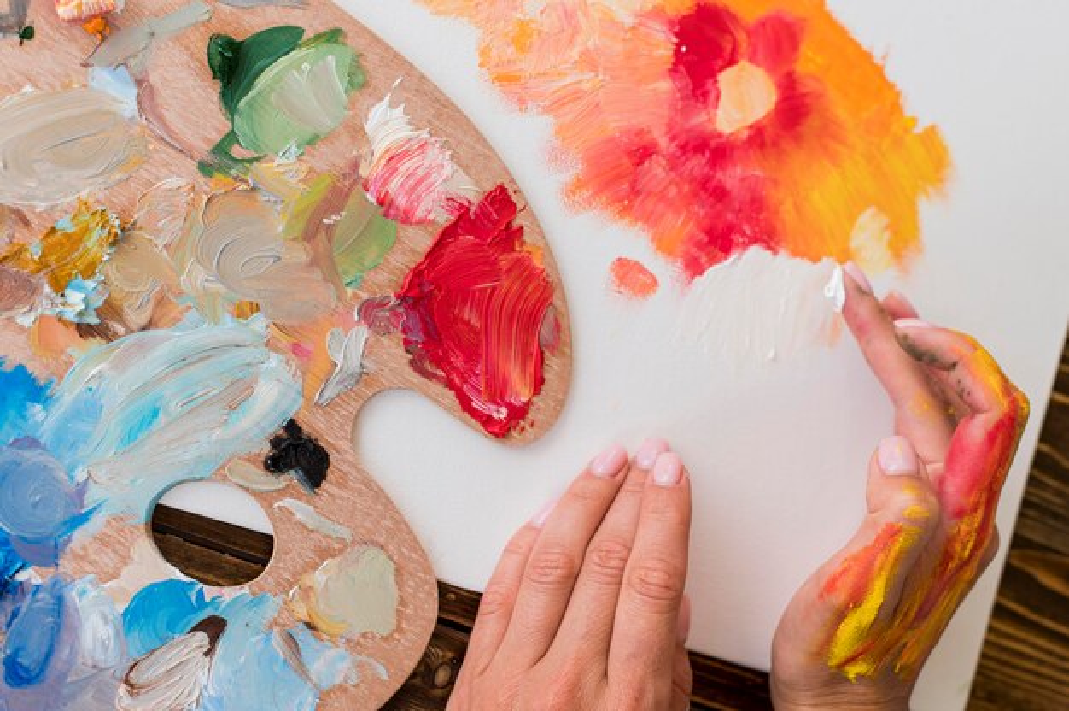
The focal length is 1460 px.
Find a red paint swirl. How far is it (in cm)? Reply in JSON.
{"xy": [477, 313], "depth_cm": 45.0}
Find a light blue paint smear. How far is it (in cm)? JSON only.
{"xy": [166, 411], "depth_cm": 45.8}
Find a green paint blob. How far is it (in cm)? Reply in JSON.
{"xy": [280, 91], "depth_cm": 44.9}
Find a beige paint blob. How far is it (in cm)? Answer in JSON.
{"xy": [349, 595], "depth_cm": 45.7}
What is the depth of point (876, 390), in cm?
44.7
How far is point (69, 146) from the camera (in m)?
0.455
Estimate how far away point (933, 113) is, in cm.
44.1
